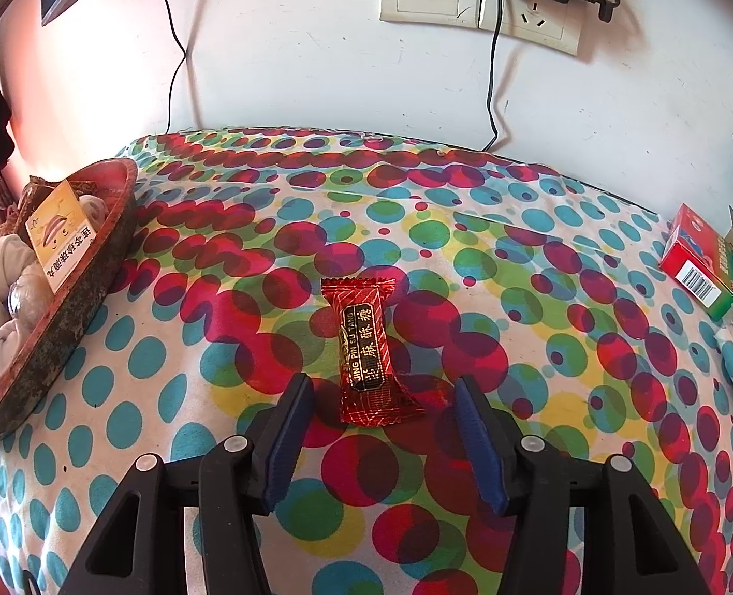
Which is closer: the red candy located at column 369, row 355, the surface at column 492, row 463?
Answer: surface at column 492, row 463
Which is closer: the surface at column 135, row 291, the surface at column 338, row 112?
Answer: surface at column 135, row 291
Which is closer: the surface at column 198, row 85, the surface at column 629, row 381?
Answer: surface at column 629, row 381
